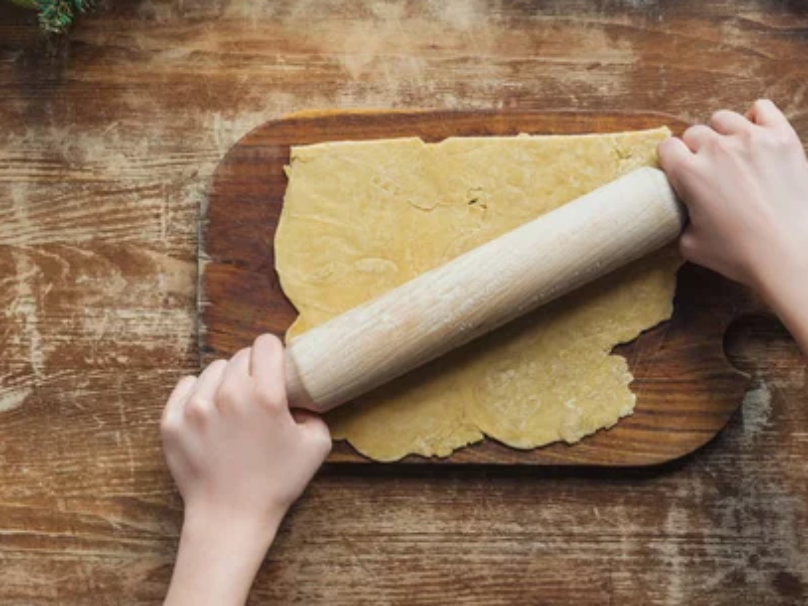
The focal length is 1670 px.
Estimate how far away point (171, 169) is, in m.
1.004
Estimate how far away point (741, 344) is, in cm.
99.2
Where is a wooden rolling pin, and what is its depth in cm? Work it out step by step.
Pixel: (481, 291)
Endpoints: (286, 386), (672, 195)
Apparent size = √((672 - 286)² + (386 - 195)²) = 431 px
Real size ≈ 23.7 cm
Distance from the camera = focal length · real size / apparent size = 1670 · 23.7 / 431 = 91.8 cm
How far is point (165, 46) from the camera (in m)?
1.005
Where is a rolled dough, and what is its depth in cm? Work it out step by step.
Pixel: (441, 221)
Endpoints: (290, 173), (632, 396)
Apparent size = √((632 - 290)² + (396 - 173)²) = 408 px
Real size ≈ 23.6 cm
Distance from the camera = focal length · real size / apparent size = 1670 · 23.6 / 408 = 96.6 cm
